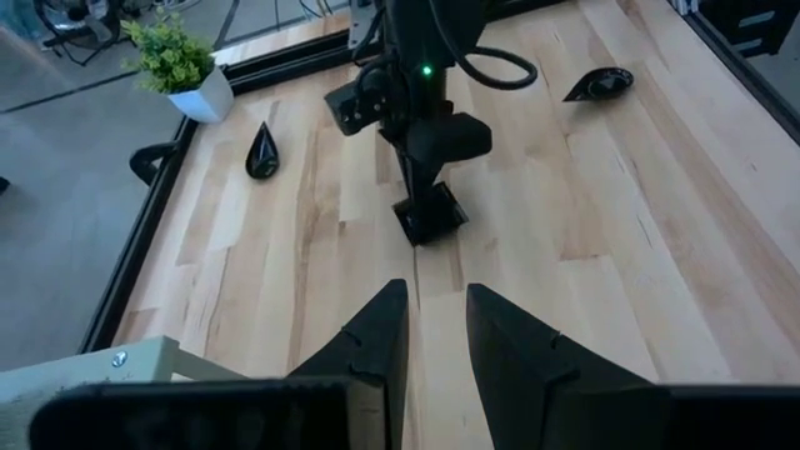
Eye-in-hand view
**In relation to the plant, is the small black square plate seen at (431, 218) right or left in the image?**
right

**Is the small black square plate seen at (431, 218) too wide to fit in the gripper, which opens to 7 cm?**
no

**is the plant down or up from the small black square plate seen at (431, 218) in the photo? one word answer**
up

